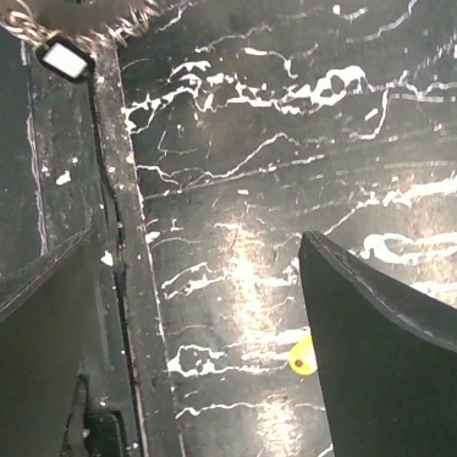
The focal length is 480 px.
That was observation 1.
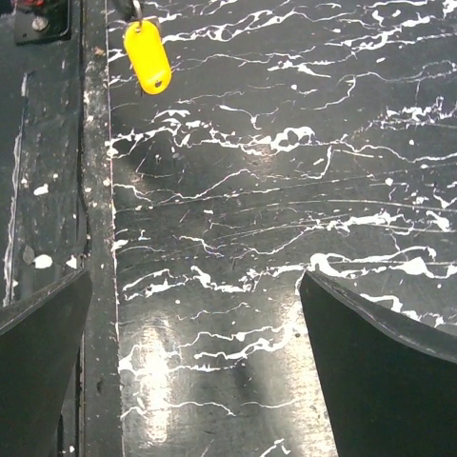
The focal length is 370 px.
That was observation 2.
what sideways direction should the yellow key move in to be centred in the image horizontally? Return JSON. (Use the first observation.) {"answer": "left"}
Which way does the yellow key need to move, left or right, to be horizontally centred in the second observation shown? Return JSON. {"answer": "right"}
